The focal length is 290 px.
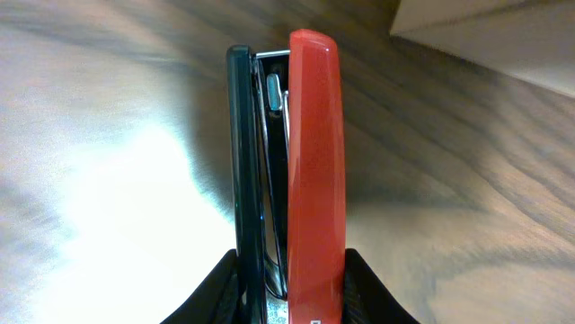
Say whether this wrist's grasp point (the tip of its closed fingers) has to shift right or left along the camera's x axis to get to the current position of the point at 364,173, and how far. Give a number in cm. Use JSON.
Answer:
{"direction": "right", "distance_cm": 2.8}

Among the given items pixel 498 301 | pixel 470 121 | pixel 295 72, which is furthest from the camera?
pixel 498 301

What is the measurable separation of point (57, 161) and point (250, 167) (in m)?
0.064

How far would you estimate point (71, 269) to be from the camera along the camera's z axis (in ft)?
0.347

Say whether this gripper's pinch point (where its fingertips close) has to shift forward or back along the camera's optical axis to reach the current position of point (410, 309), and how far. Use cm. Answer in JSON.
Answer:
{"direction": "forward", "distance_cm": 3.6}

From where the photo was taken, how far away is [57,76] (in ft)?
0.277

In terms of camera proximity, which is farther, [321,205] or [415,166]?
[415,166]

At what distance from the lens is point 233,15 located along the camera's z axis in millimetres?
84

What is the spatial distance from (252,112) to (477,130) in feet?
0.268

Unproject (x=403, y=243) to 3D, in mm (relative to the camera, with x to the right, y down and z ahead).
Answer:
(46, 33, 118)

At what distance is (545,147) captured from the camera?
111 millimetres

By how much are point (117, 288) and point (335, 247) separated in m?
0.087

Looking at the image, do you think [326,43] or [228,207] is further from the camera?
[228,207]

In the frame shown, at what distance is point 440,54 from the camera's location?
9.5cm

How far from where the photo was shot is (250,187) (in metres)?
0.085

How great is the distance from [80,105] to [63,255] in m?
0.056

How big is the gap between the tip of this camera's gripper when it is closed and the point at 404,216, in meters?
0.051

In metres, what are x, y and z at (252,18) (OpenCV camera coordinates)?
(-0.011, -0.042, 0.085)

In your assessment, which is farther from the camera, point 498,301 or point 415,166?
point 498,301

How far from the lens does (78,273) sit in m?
0.107

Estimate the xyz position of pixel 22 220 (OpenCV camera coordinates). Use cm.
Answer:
(-9.1, 2.0, 9.8)

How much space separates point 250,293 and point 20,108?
0.088 meters

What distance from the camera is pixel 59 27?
80mm

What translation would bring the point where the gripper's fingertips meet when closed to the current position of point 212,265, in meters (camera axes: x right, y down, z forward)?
(-0.029, 0.006, 0.017)

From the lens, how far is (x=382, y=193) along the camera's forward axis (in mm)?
109

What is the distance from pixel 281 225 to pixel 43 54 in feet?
0.276

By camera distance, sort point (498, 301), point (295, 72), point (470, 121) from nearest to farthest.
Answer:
point (295, 72), point (470, 121), point (498, 301)
